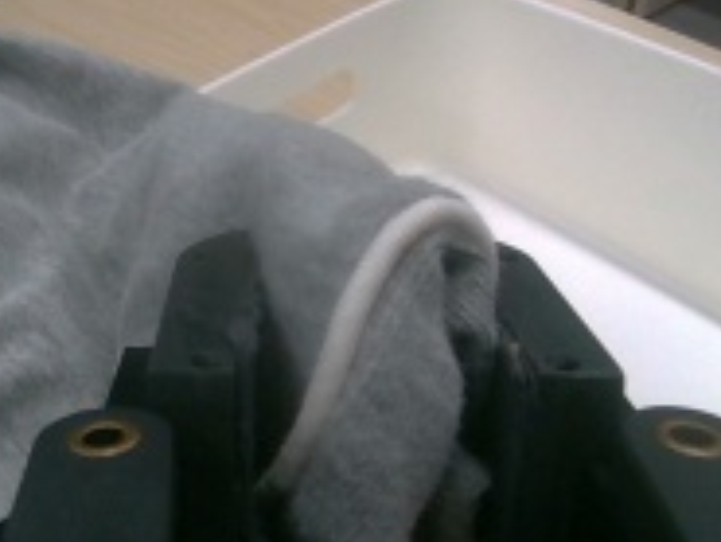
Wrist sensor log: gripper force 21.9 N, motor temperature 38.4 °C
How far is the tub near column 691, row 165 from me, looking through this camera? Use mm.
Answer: 348
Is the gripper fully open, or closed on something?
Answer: Closed on some fabric
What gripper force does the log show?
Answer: 21.9 N
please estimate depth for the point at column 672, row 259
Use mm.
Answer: 367
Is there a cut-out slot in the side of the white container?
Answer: Yes, there is a rounded slot in its side.
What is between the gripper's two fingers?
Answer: Grey fabric with a pale trim
